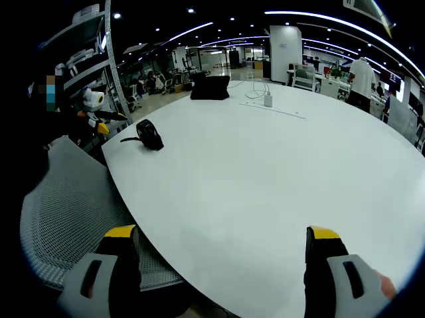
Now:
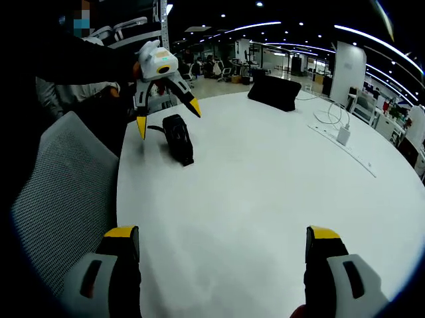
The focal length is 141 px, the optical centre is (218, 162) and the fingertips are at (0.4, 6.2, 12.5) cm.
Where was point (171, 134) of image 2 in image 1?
[145, 131]
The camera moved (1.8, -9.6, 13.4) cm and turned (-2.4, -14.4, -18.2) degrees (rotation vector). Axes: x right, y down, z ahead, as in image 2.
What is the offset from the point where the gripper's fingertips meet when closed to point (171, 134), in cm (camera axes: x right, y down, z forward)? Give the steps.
In image 1: (145, 131)
Lens distortion: too large to triangulate
Depth ≈ 26.3 cm
Right of the camera ≈ -9.2 cm
Down from the camera ≈ -5.5 cm
Offset = (right, down, depth) − fingertips = (-9.2, -5.5, 26.3) − (0.4, 6.2, 12.5) = (-9.6, -11.7, 13.8) cm
If I closed now, would that point be between the fingertips? no
